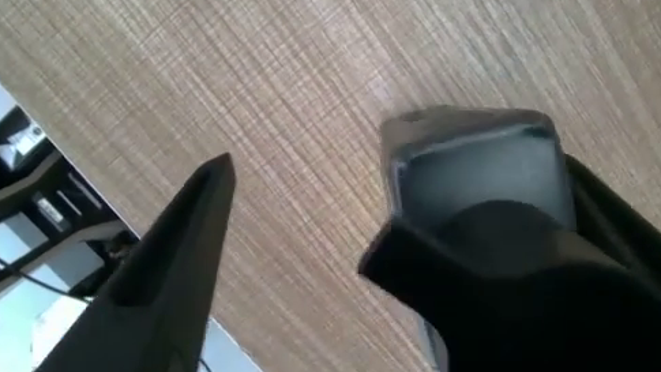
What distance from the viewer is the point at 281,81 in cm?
18.4

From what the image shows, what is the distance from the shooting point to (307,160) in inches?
7.47

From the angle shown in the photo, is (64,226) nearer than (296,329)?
No

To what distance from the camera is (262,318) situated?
0.205 m

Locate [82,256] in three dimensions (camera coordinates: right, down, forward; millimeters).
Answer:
(-471, 136, 865)

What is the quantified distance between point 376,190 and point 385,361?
8.2 cm

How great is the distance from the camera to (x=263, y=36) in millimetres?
181

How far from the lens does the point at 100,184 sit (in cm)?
19.7

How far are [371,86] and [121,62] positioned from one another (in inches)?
4.04

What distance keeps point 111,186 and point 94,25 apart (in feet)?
0.217

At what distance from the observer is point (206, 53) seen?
0.183 m

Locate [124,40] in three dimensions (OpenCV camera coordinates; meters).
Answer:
(-0.083, -0.059, 0.184)

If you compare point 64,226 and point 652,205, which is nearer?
point 652,205

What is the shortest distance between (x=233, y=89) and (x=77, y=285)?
0.834m

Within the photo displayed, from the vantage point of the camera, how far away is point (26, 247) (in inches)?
27.37

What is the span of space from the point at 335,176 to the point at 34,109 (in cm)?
12.9

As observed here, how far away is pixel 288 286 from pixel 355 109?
0.084 meters

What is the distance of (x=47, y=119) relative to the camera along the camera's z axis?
0.629 ft

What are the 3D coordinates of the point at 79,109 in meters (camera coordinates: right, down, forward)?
(-0.105, -0.032, 0.190)

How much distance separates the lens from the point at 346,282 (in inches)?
7.85
